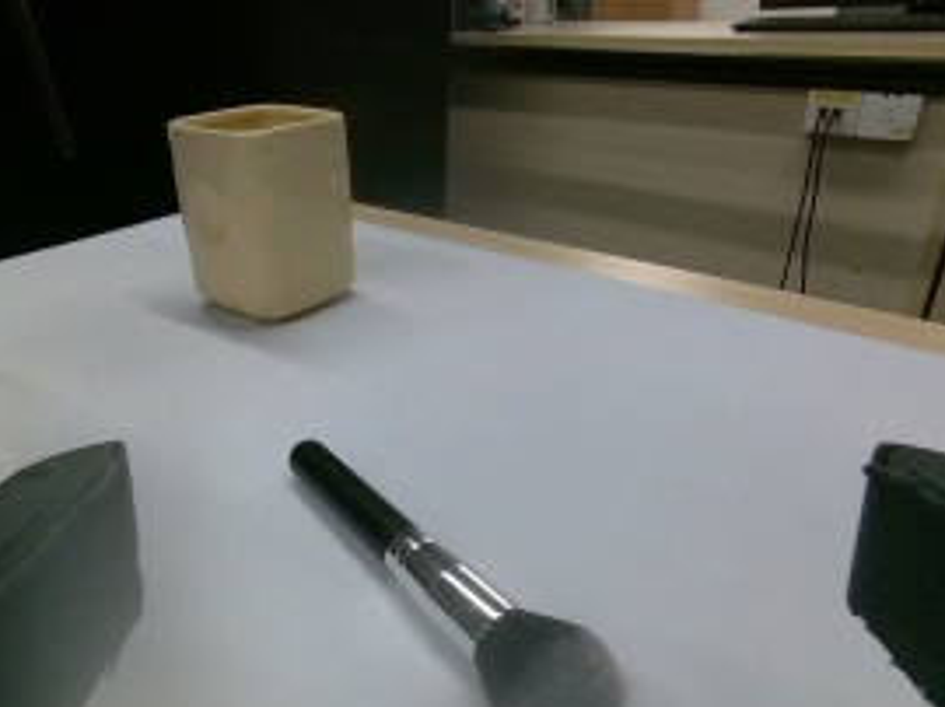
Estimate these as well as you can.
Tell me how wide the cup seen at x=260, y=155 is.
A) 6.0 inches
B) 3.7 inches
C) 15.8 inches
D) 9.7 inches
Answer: B
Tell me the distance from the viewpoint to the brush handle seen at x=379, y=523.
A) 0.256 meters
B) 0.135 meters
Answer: A
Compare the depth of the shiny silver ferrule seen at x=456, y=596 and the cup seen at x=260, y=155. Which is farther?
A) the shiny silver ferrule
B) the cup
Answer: B
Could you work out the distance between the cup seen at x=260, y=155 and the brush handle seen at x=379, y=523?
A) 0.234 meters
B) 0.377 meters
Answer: A
